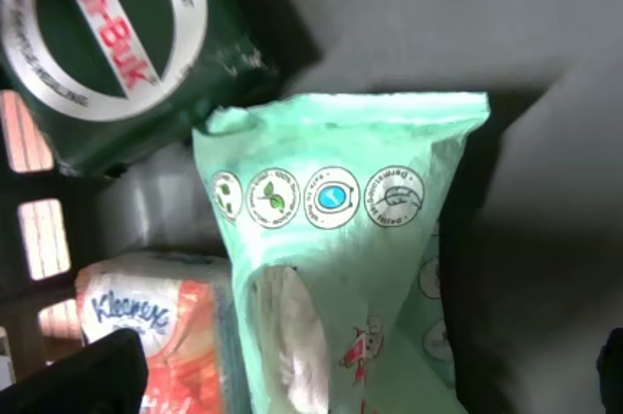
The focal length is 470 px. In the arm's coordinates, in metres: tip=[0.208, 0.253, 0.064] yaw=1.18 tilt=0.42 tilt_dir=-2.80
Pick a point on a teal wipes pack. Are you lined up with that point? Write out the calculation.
Teal wipes pack: at (327, 167)
Where the gripper would land: (384, 322)
Gap right in the image ≈ -0.014 m
Gap up in the image ≈ 0.036 m
Image right, in the arm's axes = (cos(yaw), sin(yaw)) = (cos(1.18), sin(1.18)) = (0.381, 0.925)
Image up, in the arm's axes = (-sin(yaw), cos(yaw)) = (-0.925, 0.381)
Move = gap right × image right + gap up × image up = -0.014 × (0.381, 0.925) + 0.036 × (-0.925, 0.381) = (-0.039, 0.001) m
Goal = tip + move = (0.208, 0.253) + (-0.039, 0.001) = (0.169, 0.254) m
Length of the move = √((-0.039)² + 0.001²) = 0.039 m
Lined up (within 0.02 m)? 0.039 ≥ 0.02, so no
